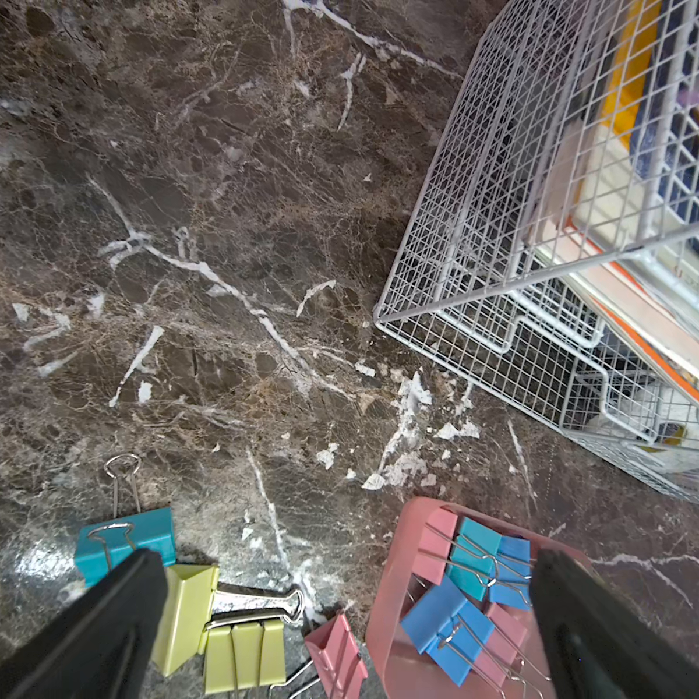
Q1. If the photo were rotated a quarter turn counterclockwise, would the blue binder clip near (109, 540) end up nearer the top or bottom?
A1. bottom

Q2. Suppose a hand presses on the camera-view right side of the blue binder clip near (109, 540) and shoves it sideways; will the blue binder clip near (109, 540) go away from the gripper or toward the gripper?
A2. away from the gripper

